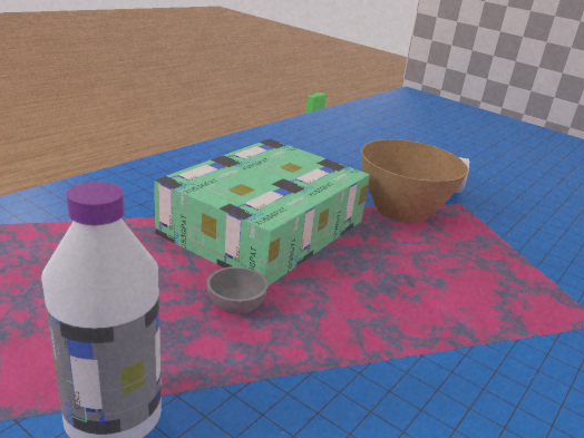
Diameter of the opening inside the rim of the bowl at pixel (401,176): 5.4 in
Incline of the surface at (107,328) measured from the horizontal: 89 degrees
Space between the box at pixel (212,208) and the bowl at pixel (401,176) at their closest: 0.4 in
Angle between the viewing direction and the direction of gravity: 62 degrees
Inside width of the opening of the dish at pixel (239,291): 2.0 in
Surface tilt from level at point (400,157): 70 degrees
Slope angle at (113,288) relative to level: 60 degrees
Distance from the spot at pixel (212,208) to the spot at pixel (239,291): 3.5 in
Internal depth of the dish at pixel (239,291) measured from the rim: 0.7 in
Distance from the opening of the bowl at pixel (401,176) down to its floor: 2.8 in
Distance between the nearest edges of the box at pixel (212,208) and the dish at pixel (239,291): 0.4 in
